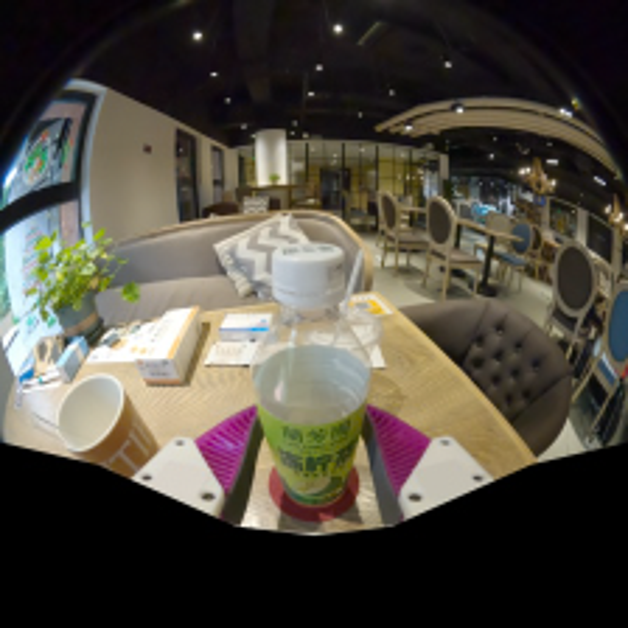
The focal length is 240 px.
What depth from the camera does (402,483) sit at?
0.068m

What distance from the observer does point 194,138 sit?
310.5cm

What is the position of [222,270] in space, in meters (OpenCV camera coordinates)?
(-0.539, -0.245, 1.342)

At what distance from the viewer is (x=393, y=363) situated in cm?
36.3

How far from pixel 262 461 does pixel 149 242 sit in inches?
59.26

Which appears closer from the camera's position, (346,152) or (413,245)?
(413,245)

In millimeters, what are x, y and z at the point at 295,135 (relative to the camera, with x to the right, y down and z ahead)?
(-466, -4158, 4640)

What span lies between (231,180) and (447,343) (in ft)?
20.054

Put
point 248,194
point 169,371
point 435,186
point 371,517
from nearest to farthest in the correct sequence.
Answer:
1. point 371,517
2. point 169,371
3. point 248,194
4. point 435,186

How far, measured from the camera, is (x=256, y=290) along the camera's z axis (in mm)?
1126

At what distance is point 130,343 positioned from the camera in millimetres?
403

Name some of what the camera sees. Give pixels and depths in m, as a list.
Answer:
- table (421, 365): 0.352 m

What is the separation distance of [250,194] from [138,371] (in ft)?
14.246

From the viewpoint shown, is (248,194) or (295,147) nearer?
(248,194)

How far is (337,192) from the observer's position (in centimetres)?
547.6

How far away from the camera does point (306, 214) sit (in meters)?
1.365

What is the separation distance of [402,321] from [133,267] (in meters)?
1.575

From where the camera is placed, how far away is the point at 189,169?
3.216 metres
